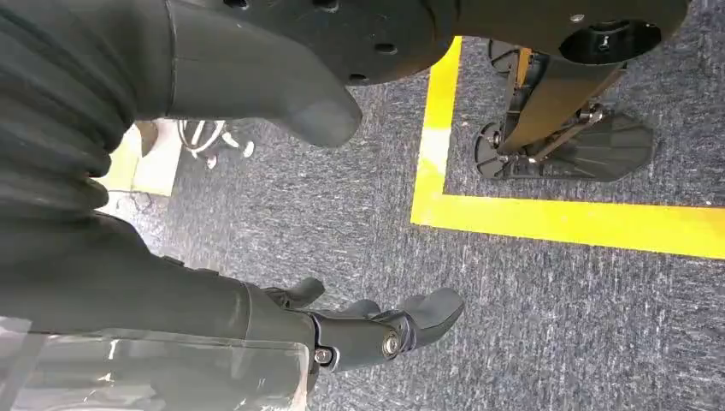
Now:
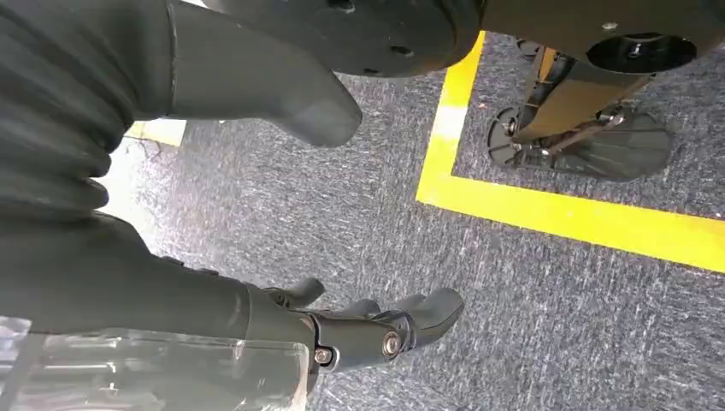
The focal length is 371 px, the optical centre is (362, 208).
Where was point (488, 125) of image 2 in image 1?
[473, 141]
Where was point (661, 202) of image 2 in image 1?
[651, 197]
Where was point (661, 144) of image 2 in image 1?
[641, 141]
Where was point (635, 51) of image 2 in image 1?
[604, 43]
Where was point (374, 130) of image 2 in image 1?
[363, 159]
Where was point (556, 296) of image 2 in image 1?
[563, 303]
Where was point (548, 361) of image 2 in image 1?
[565, 371]
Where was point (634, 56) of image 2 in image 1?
[604, 48]
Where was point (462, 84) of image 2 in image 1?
[443, 106]
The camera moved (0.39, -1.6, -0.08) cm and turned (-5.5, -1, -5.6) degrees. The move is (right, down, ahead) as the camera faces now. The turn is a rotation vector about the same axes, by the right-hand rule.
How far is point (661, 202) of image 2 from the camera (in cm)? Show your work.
Match in image 1: (651, 197)
Lens distortion: small
Corrected for the turn = (651, 197) rotated by (5.5, 1, 5.6) degrees = (664, 190)
Shift in y = 190 - 202 = -12 px
Pixels from centre = 190 - 208 = -18 px
Depth = (focal length * move down - pixels from centre * move ahead) / shift = (371 * (-1.6) - (-18) * (-0.08)) / (-12) = (-593.6 - 1.44) / (-12) = -595.04 / (-12) = 49.6 cm
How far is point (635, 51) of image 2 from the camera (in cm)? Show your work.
Match in image 1: (604, 43)
Lens distortion: small
Corrected for the turn = (604, 43) rotated by (5.5, 1, 5.6) degrees = (643, 23)
Shift in y = 23 - 51 = -28 px
Pixels from centre = 23 - 208 = -185 px
Depth = (focal length * move down - pixels from centre * move ahead) / shift = (371 * (-1.6) - (-185) * (-0.08)) / (-28) = (-593.6 - 14.8) / (-28) = -608.4 / (-28) = 21.7 cm
